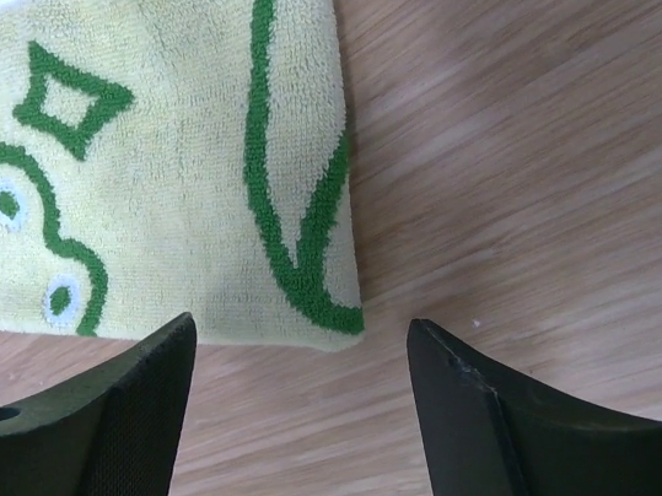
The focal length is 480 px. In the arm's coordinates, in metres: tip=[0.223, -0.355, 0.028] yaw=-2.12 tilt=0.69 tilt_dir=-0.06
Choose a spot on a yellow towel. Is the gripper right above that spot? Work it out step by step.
Yellow towel: pixel (107, 158)
Going straight down, the gripper lands at: (305, 330)
Offset right in the picture ≈ -0.070 m
Offset up in the picture ≈ 0.052 m
Picture right, in the arm's axes = (cos(yaw), sin(yaw)) = (cos(-2.12), sin(-2.12)) = (-0.522, -0.853)
Picture up, in the arm's axes = (-sin(yaw), cos(yaw)) = (0.853, -0.522)
Move = offset right * picture right + offset up * picture up = -0.070 * (-0.522, -0.853) + 0.052 * (0.853, -0.522) = (0.081, 0.033) m
New position = tip + move = (0.223, -0.355) + (0.081, 0.033) = (0.304, -0.322) m
Length of the move = sqrt(0.081^2 + 0.033^2) = 0.087 m
Lined up (within 0.02 m)? 0.087 >= 0.02, so no
